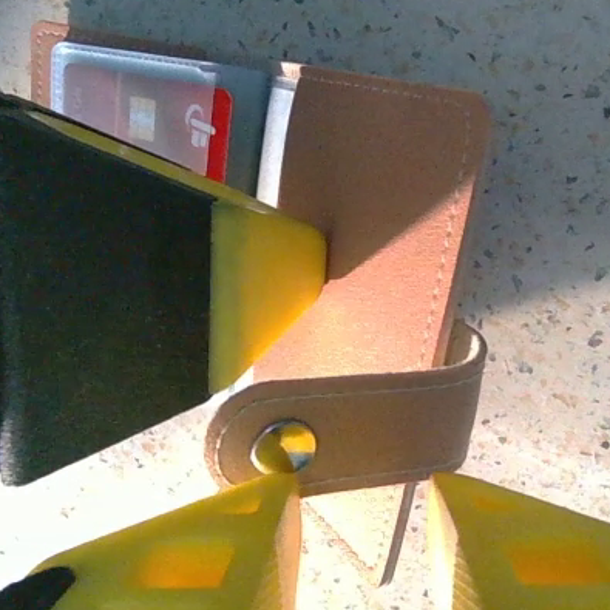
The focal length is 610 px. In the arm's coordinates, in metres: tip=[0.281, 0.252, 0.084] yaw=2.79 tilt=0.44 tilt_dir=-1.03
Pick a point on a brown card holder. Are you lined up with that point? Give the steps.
Brown card holder: pixel (402, 380)
Where the gripper would land: (385, 470)
Error right in the image ≈ 0.002 m
Error up in the image ≈ 0.016 m
Image right, in the arm's axes = (cos(yaw), sin(yaw)) = (cos(2.79), sin(2.79)) = (-0.939, 0.344)
Image up, in the arm's axes = (-sin(yaw), cos(yaw)) = (-0.344, -0.939)
Move = error right * image right + error up * image up = 0.002 * (-0.939, 0.344) + 0.016 * (-0.344, -0.939) = (-0.007, -0.014) m
Target = tip + move = (0.281, 0.252) + (-0.007, -0.014) = (0.274, 0.238) m
Length of the move = sqrt((-0.007)^2 + (-0.014)^2) = 0.016 m
Lined up (within 0.02 m)? 0.016 < 0.02, so yes
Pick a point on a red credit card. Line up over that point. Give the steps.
Red credit card: pixel (178, 119)
Where the gripper would land: (385, 470)
Error right in the image ≈ -0.071 m
Error up in the image ≈ 0.063 m
Image right, in the arm's axes = (cos(yaw), sin(yaw)) = (cos(2.79), sin(2.79)) = (-0.939, 0.344)
Image up, in the arm's axes = (-sin(yaw), cos(yaw)) = (-0.344, -0.939)
Move = error right * image right + error up * image up = -0.071 * (-0.939, 0.344) + 0.063 * (-0.344, -0.939) = (0.045, -0.084) m
Target = tip + move = (0.281, 0.252) + (0.045, -0.084) = (0.326, 0.168) m
Length of the move = sqrt(0.045^2 + (-0.084)^2) = 0.095 m
Lined up before the move (within 0.02 m)? 0.095 >= 0.02, so no
